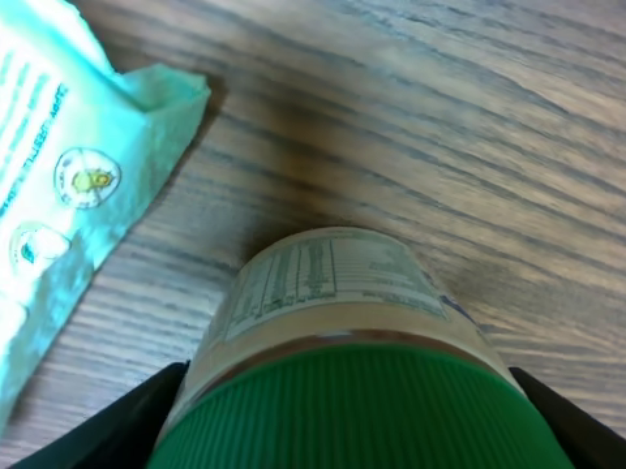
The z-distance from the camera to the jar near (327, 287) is 7.5 cm.
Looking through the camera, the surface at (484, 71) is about 10.4 cm away.
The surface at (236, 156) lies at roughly 11.0 cm from the camera.
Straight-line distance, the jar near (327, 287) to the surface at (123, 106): 5.1 cm.
